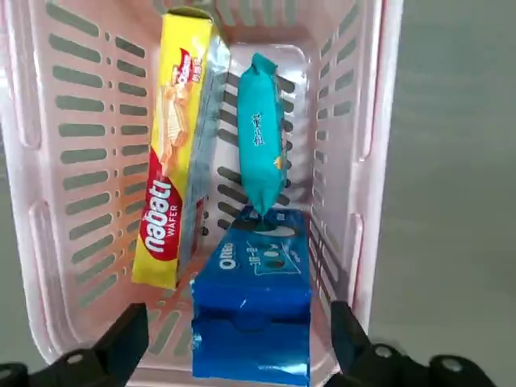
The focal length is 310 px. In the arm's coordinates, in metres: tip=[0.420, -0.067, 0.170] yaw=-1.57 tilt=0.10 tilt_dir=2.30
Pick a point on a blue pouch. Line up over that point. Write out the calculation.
Blue pouch: at (254, 310)
Going straight down, the gripper lands at: (241, 304)
Error right in the image ~ 0.006 m
Error up in the image ~ -0.001 m
Image right, in the arm's axes = (cos(yaw), sin(yaw)) = (cos(-1.57), sin(-1.57)) = (0.001, -1.000)
Image up, in the arm's axes = (-sin(yaw), cos(yaw)) = (1.000, 0.001)
Move = error right * image right + error up * image up = 0.006 * (0.001, -1.000) + (-0.001) * (1.000, 0.001) = (-0.001, -0.006) m
Target = tip + move = (0.420, -0.067) + (-0.001, -0.006) = (0.419, -0.073) m
Distance to move = sqrt((-0.001)**2 + (-0.006)**2) = 0.006 m
Lined up before moving (within 0.02 m)? 0.006 < 0.02, so yes
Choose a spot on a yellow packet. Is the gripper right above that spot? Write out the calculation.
Yellow packet: at (173, 154)
Going straight down, the gripper lands at: (241, 304)
Error right in the image ~ -0.055 m
Error up in the image ~ 0.071 m
Image right, in the arm's axes = (cos(yaw), sin(yaw)) = (cos(-1.57), sin(-1.57)) = (0.001, -1.000)
Image up, in the arm's axes = (-sin(yaw), cos(yaw)) = (1.000, 0.001)
Move = error right * image right + error up * image up = -0.055 * (0.001, -1.000) + 0.071 * (1.000, 0.001) = (0.071, 0.055) m
Target = tip + move = (0.420, -0.067) + (0.071, 0.055) = (0.491, -0.012) m
Distance to move = sqrt(0.071**2 + 0.055**2) = 0.090 m
Lined up (within 0.02 m)? 0.090 >= 0.02, so no
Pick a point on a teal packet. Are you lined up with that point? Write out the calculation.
Teal packet: at (262, 133)
Going straight down, the gripper lands at: (241, 304)
Error right in the image ~ 0.003 m
Error up in the image ~ 0.085 m
Image right, in the arm's axes = (cos(yaw), sin(yaw)) = (cos(-1.57), sin(-1.57)) = (0.001, -1.000)
Image up, in the arm's axes = (-sin(yaw), cos(yaw)) = (1.000, 0.001)
Move = error right * image right + error up * image up = 0.003 * (0.001, -1.000) + 0.085 * (1.000, 0.001) = (0.085, -0.003) m
Target = tip + move = (0.420, -0.067) + (0.085, -0.003) = (0.505, -0.070) m
Distance to move = sqrt(0.085**2 + (-0.003)**2) = 0.085 m
Lined up (within 0.02 m)? 0.085 >= 0.02, so no
